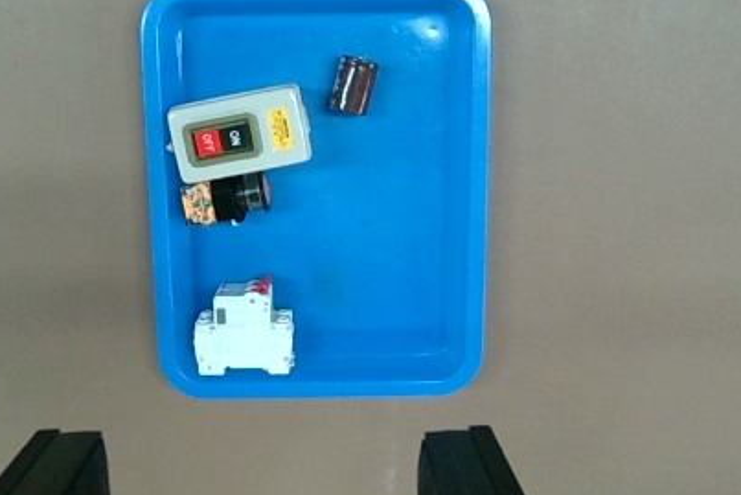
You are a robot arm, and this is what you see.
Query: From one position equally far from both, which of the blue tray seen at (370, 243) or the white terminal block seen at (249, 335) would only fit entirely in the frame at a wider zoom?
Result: The blue tray
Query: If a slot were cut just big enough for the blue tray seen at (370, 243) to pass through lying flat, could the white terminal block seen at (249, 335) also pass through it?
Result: Yes
